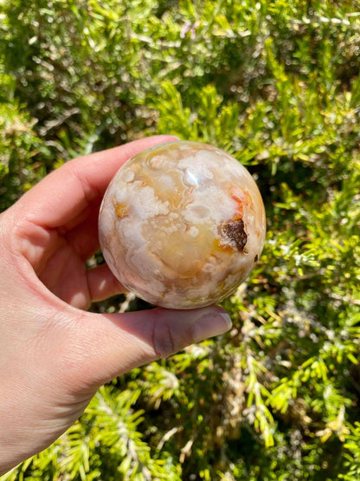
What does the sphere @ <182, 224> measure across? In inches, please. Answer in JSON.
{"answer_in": 2.7}
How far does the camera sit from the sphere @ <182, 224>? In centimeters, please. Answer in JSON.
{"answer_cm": 26.4}
